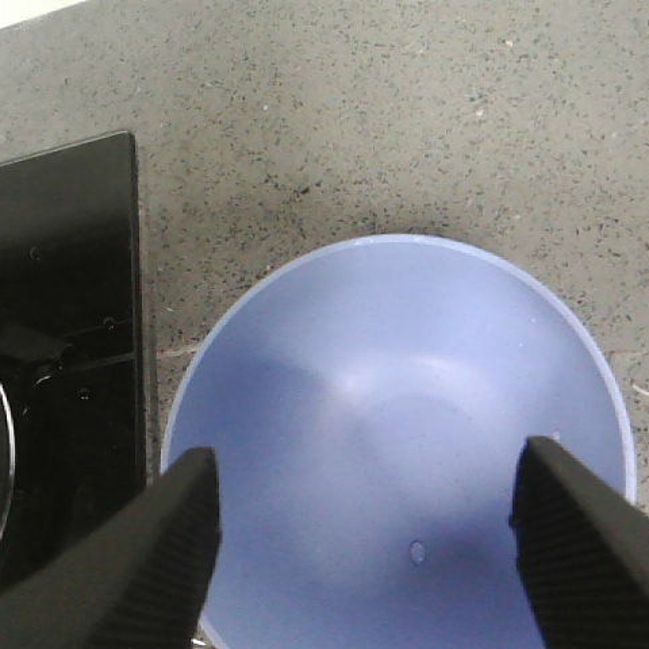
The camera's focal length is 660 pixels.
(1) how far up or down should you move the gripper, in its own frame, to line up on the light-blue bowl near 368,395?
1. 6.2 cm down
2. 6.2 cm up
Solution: 1. 6.2 cm down
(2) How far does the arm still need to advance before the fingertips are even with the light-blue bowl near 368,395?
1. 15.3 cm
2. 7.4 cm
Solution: 1. 15.3 cm
